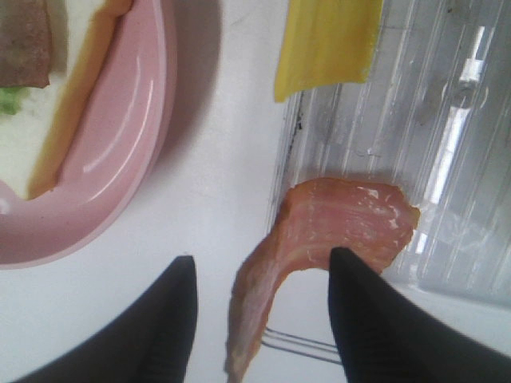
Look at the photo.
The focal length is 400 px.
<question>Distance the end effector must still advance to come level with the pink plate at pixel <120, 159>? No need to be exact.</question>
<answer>8 centimeters</answer>
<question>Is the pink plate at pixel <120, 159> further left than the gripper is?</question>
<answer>Yes</answer>
